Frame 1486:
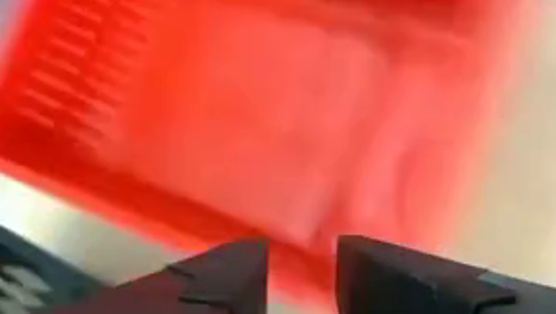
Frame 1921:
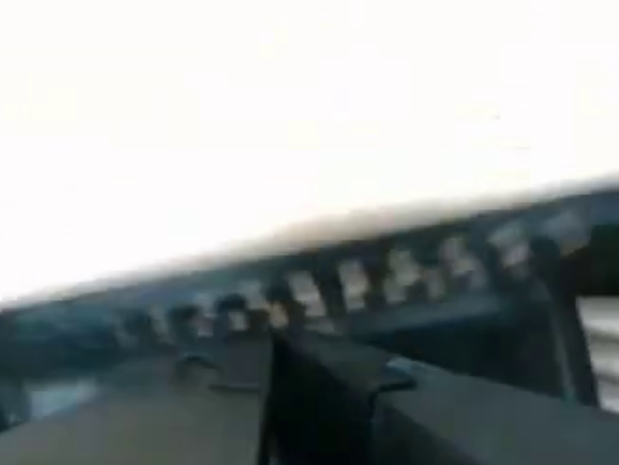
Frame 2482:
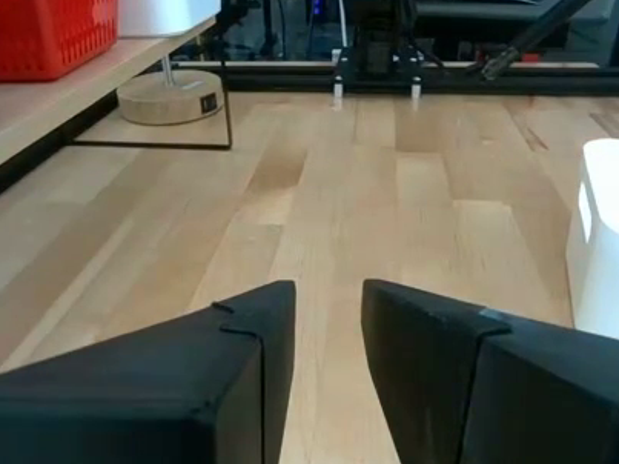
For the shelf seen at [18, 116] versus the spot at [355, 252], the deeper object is the spot at [355, 252].
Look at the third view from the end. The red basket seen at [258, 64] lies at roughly 444 mm from the camera.
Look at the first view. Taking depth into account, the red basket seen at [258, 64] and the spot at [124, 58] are 109 mm apart.
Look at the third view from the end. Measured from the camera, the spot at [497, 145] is 400 mm away.
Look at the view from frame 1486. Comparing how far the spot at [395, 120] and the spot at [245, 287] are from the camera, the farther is the spot at [395, 120].
